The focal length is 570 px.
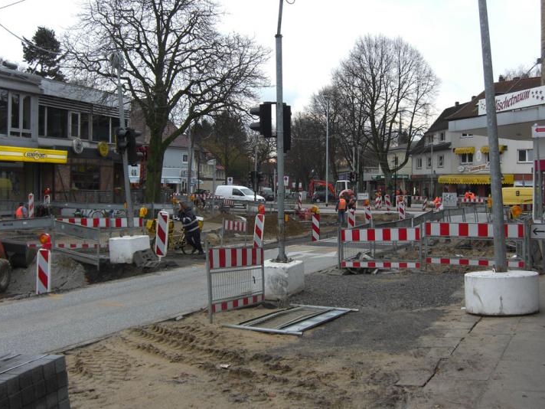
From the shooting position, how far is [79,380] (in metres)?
5.81

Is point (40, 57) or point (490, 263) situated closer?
point (490, 263)

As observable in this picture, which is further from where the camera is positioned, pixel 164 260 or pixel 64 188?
pixel 64 188

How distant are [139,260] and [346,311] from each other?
322 inches

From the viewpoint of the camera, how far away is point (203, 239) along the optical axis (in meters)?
22.0

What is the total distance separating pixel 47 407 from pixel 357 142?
62227 mm

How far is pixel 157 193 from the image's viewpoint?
34.6 m

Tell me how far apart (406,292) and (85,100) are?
1201 inches

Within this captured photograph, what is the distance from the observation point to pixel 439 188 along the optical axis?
235ft

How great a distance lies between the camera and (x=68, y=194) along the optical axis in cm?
3517

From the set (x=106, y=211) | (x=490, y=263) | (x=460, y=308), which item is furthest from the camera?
(x=106, y=211)

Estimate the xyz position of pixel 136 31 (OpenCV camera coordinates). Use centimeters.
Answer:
(-738, -942, 3097)

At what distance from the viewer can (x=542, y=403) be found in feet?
14.6

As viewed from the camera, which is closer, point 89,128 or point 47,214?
point 47,214

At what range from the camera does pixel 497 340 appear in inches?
252

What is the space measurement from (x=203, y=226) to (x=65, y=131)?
13.7 metres

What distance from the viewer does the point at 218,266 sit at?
8.66 metres

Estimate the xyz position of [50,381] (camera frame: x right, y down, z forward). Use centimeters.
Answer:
(-135, 107, 346)

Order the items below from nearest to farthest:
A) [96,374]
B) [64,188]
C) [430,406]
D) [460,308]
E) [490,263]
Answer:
[430,406] < [96,374] < [460,308] < [490,263] < [64,188]

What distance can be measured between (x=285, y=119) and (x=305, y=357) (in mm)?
5286

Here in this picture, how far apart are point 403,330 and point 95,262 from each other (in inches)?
395

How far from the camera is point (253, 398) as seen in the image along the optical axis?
508 cm

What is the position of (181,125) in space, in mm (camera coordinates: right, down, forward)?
(-5302, -4632, 33294)
